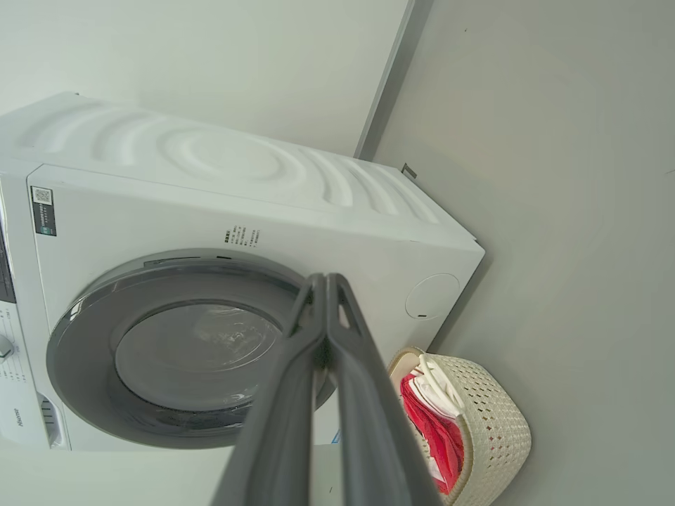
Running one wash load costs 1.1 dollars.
Question: What's the depth of the clothes at 426,418 in this frame? (in cm) Roughly is fine. Just the number.
Answer: 54

Question: Which sits closer to the camera, the spot at 200,227 or the spot at 294,107, in this frame?
Answer: spot at 200,227

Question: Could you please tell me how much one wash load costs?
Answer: 1.1 dollars

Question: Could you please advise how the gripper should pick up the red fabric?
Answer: Pinch a fold gently and lift

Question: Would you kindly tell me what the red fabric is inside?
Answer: A cream basket with holes

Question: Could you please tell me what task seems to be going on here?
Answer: Doing the laundry

